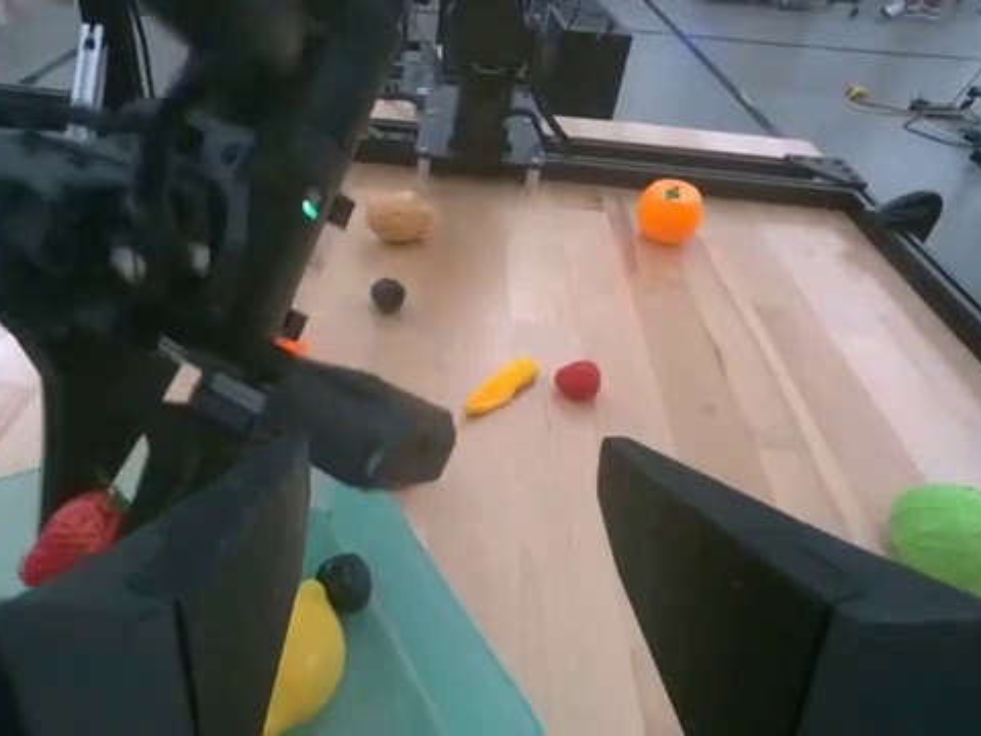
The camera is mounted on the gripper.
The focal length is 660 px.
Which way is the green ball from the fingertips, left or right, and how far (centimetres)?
25.0 cm right

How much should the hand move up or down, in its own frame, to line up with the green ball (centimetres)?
12.6 cm down

